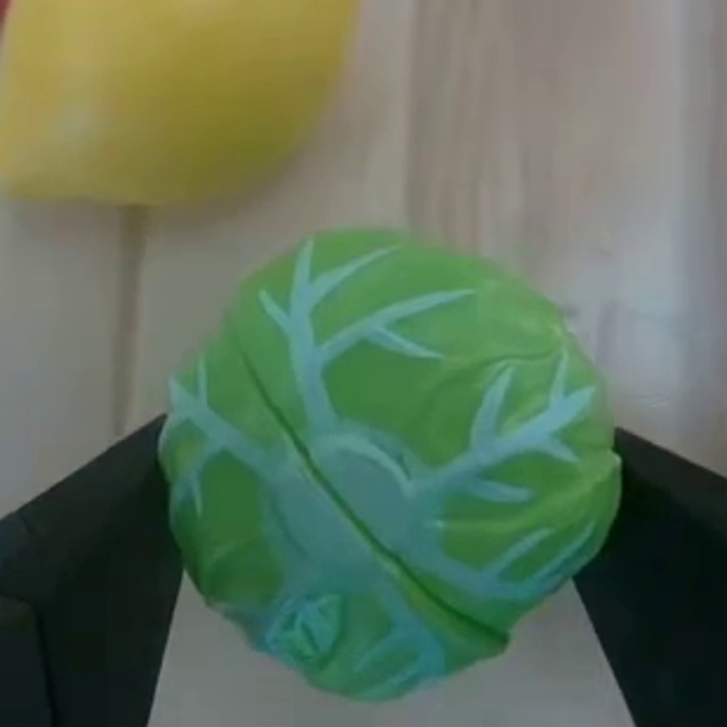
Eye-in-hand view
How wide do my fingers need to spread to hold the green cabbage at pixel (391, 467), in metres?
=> 0.049m
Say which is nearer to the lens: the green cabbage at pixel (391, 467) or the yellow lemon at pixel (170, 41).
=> the green cabbage
